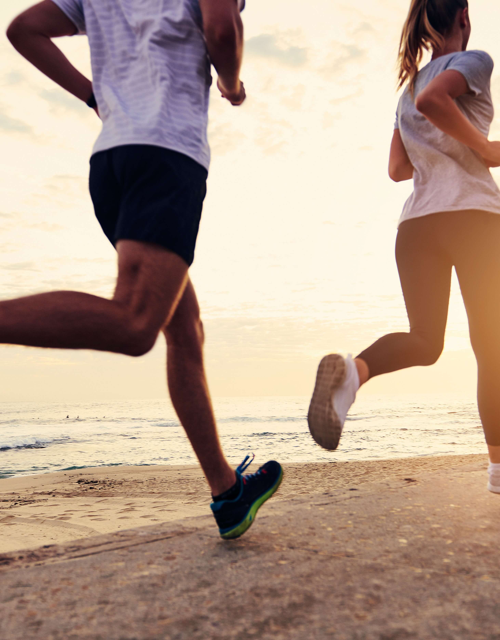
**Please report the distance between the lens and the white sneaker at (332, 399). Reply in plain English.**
That's 6.2ft.

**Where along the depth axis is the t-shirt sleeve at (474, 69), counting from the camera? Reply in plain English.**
Its depth is about 6.9ft.

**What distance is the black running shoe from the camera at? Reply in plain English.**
6.3ft, roughly.

